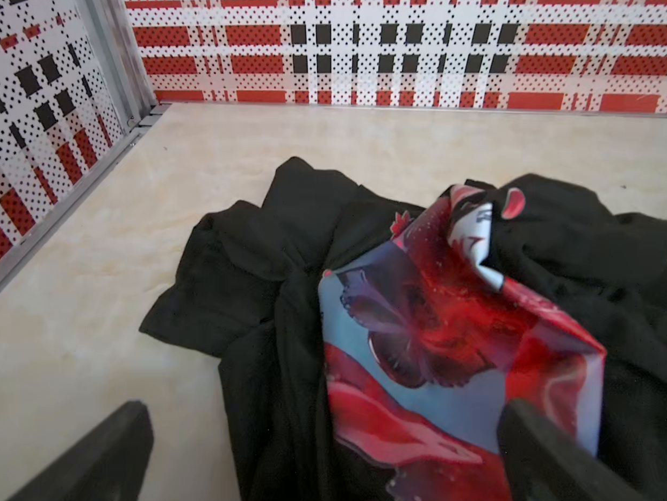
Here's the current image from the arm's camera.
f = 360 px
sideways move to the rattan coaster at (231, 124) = rattan coaster not found
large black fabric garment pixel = (277, 242)
